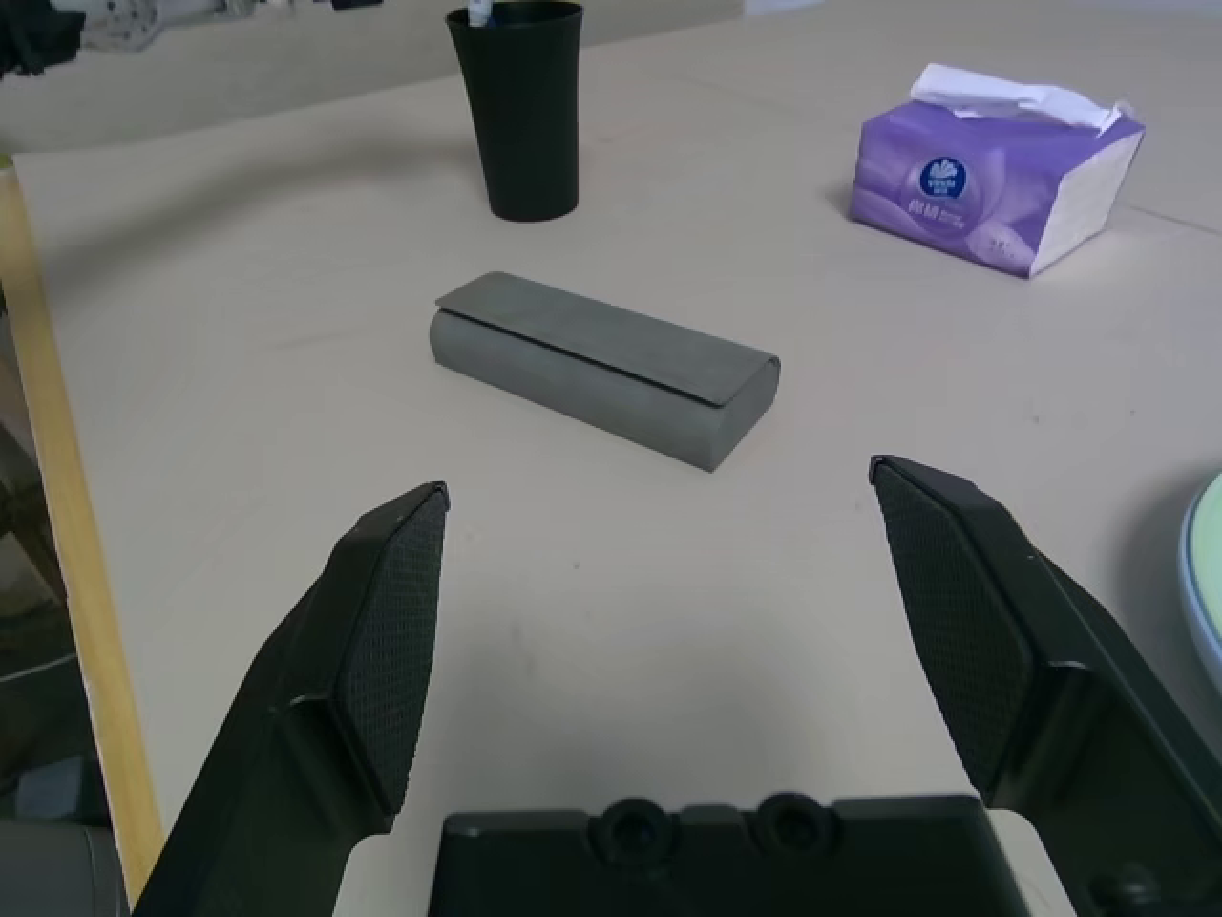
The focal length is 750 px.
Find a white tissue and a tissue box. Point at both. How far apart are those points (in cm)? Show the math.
White tissue: at (969, 94), depth ≈ 42.4 cm
Tissue box: at (1007, 195), depth ≈ 39.4 cm
Gap in the image plane ≈ 6.9 cm
Depth gap = 42.4 − 39.4 = 3.0 cm
Distance = √(gap in the image plane² + depth gap²) = √(6.9² + 3.0²) = 7.5 cm
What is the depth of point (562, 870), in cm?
5.7
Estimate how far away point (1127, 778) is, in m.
0.072
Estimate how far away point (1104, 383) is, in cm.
33.7
